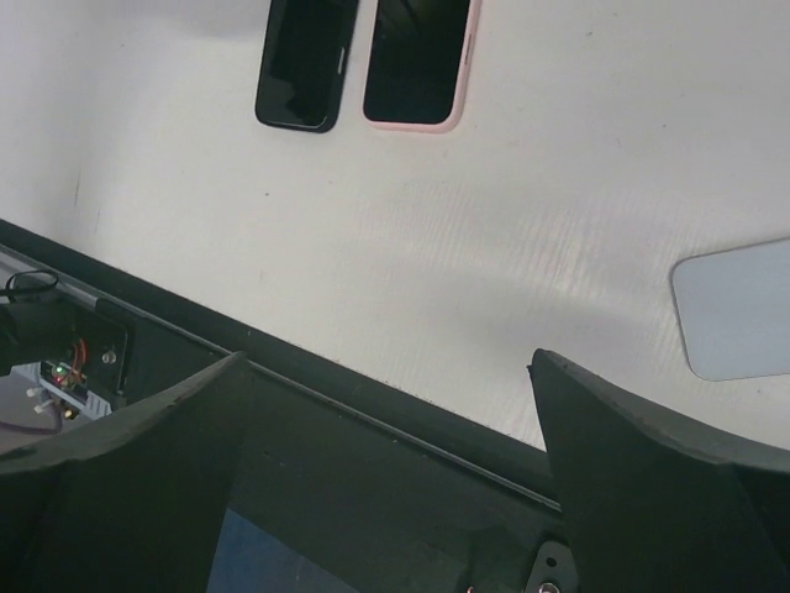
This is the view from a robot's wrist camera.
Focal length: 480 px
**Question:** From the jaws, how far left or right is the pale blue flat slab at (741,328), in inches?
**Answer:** Close to 7.5 inches right.

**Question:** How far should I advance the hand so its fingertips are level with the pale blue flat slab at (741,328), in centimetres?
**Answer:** Still 7.4 centimetres.

